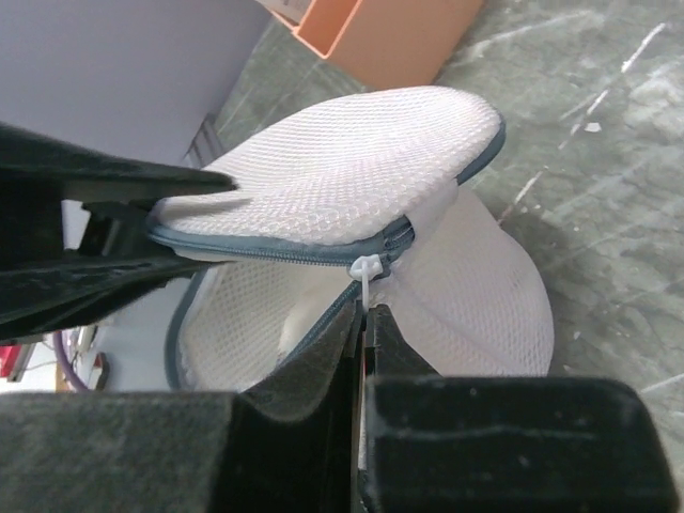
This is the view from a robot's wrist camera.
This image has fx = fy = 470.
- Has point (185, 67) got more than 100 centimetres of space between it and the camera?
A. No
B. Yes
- A
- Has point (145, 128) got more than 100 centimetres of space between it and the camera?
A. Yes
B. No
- B
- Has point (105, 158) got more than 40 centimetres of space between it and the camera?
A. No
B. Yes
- A
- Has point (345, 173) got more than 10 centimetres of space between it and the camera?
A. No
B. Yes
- B
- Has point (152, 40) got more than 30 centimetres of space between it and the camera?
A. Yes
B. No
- A
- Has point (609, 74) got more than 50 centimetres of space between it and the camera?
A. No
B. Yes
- A
